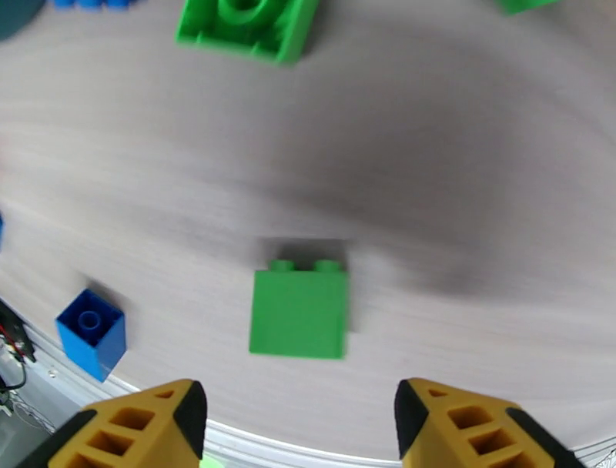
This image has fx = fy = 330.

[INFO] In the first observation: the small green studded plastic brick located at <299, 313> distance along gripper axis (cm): 2
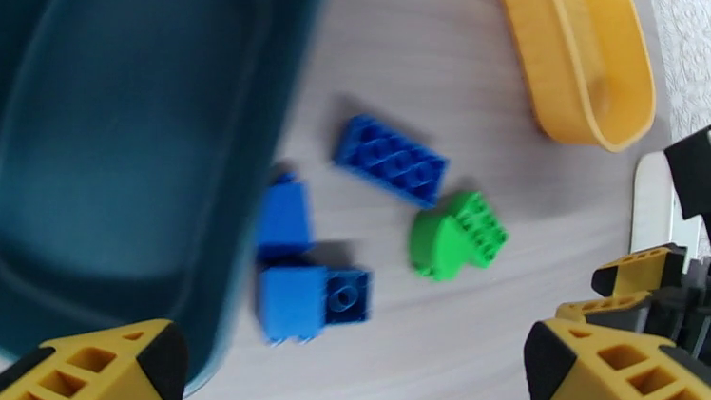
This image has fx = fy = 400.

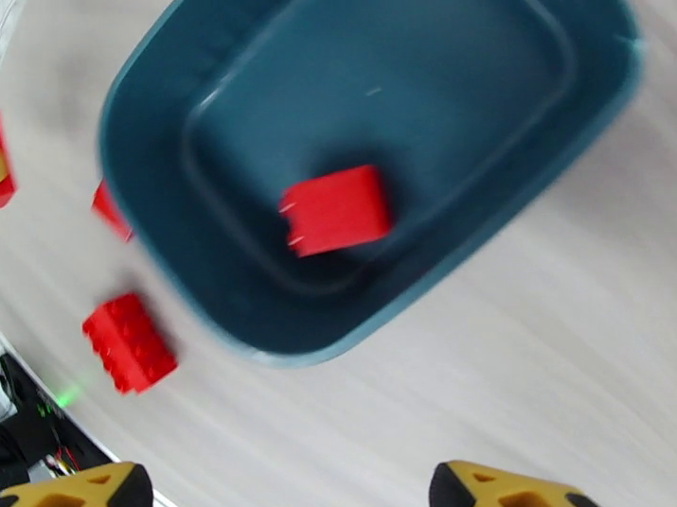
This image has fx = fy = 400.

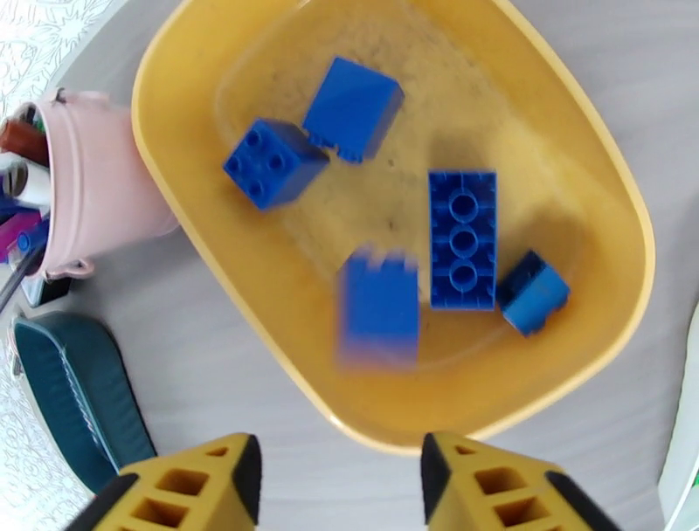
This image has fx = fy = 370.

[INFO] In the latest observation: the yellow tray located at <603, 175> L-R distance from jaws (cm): right 10
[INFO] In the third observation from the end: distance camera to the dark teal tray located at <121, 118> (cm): 19
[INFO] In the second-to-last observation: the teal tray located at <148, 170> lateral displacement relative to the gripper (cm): left 8
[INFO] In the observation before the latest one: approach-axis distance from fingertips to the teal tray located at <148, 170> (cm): 14
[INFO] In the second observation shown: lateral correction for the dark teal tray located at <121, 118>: left
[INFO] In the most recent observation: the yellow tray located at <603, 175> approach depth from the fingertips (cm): 6
